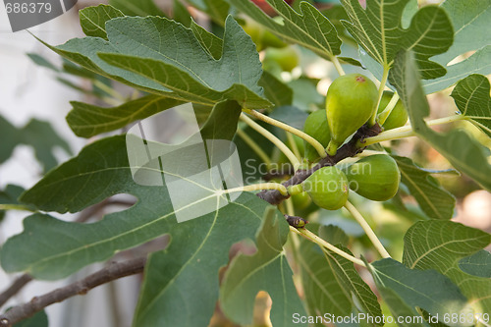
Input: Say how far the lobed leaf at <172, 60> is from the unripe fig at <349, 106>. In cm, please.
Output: approximately 11.0 centimeters
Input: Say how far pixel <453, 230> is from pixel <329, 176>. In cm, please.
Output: approximately 8.3 centimeters
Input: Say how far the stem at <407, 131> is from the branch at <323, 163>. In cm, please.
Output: approximately 5.6 centimeters
